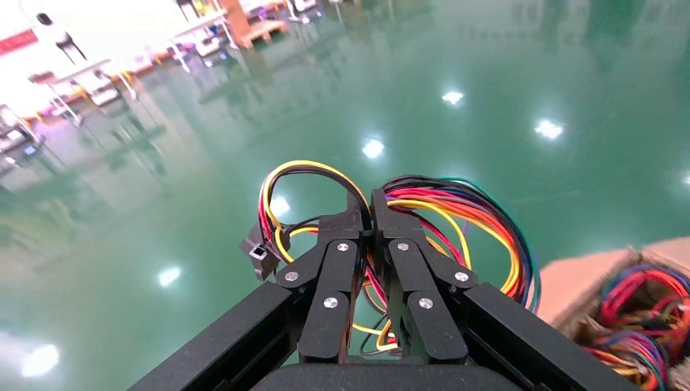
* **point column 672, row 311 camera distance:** 34.1 cm.
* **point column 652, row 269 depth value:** 35.4 cm.
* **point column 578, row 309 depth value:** 36.7 cm.
